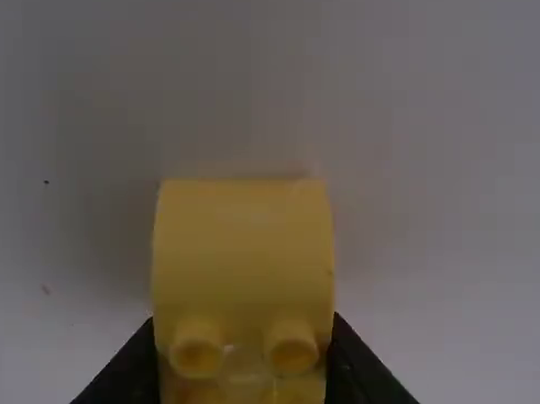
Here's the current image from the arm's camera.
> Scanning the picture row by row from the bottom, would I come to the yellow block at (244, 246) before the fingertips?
No.
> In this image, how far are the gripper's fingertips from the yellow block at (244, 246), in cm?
3.1 cm.
